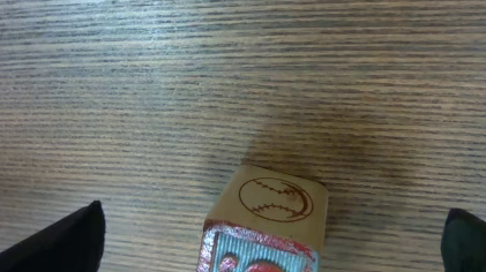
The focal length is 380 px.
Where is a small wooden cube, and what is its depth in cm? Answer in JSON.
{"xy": [267, 229], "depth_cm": 9.2}
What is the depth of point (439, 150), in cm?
10.8
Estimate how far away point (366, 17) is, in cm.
10.3
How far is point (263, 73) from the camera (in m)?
0.113
